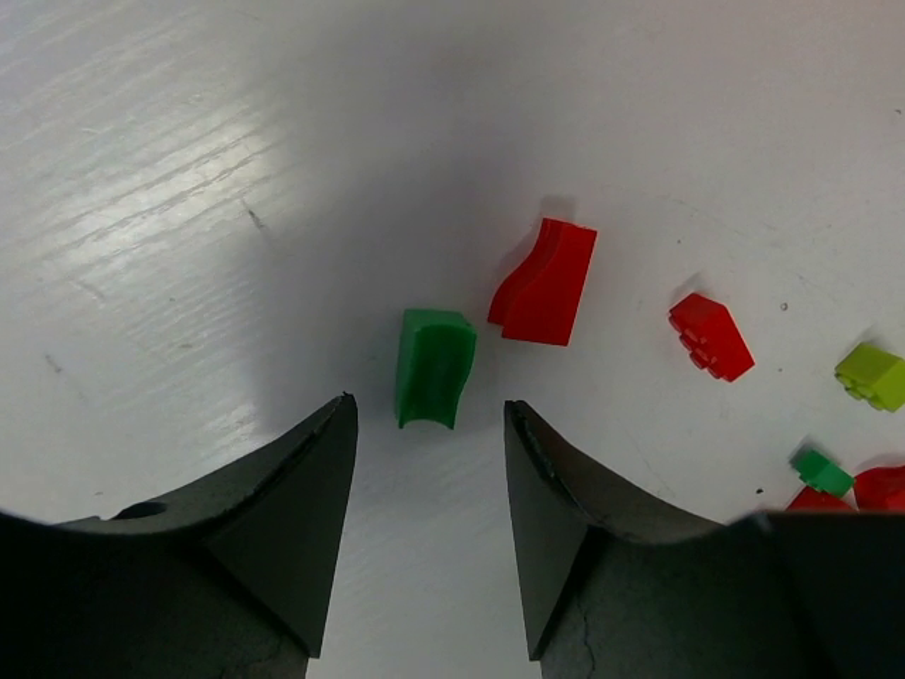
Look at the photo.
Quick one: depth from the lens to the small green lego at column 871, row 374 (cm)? 18.2 centimeters
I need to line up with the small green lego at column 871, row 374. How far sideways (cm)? right 14.6 centimeters
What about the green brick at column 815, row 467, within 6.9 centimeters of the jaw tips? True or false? false
